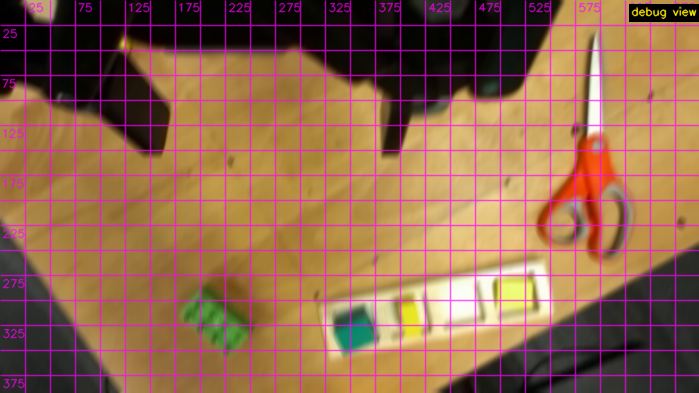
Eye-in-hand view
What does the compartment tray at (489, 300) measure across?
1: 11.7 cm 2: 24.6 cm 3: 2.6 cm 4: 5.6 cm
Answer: 4
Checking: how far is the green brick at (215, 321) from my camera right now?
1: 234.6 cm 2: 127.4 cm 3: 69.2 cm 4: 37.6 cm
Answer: 4
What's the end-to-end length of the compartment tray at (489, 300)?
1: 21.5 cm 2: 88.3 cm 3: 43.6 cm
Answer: 1
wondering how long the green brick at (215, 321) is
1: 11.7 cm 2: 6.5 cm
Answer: 2
